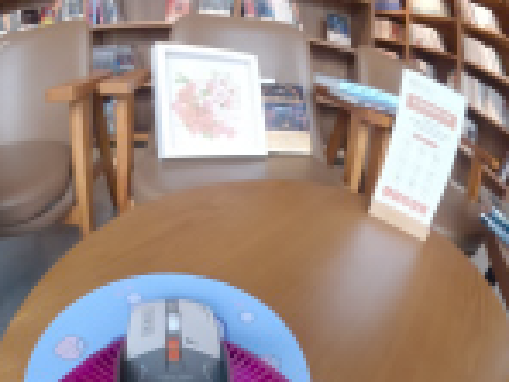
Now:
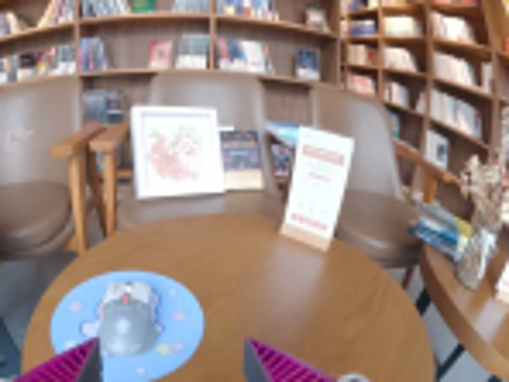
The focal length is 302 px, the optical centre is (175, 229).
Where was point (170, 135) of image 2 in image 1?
[201, 82]
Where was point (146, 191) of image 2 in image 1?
[171, 148]
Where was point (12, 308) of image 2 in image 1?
[3, 291]
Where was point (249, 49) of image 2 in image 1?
[277, 7]
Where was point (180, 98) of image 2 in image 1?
[212, 40]
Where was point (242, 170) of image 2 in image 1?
[286, 130]
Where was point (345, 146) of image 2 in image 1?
[457, 103]
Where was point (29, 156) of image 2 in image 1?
[24, 111]
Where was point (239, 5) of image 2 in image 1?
out of view
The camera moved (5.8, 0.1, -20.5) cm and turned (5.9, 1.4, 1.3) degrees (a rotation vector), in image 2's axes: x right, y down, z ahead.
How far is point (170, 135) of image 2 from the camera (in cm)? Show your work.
Match in image 1: (201, 82)
Lens distortion: too large to triangulate
Depth by eye ≈ 92.7 cm
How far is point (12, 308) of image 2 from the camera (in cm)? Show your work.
Match in image 1: (3, 291)
Lens distortion: too large to triangulate
Depth by eye ≈ 108.1 cm
